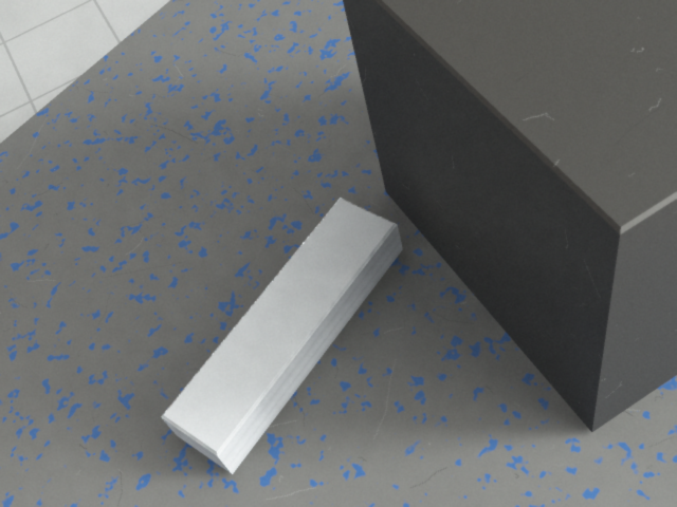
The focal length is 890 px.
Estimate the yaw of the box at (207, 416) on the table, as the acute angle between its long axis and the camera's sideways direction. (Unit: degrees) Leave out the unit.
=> 54
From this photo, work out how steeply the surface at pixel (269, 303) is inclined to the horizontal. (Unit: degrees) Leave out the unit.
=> 0
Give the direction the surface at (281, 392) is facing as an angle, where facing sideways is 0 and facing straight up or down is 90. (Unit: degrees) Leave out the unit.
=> 0
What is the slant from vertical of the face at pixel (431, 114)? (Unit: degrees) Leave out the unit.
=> 0
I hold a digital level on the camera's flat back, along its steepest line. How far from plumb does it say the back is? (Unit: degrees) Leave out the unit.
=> 55
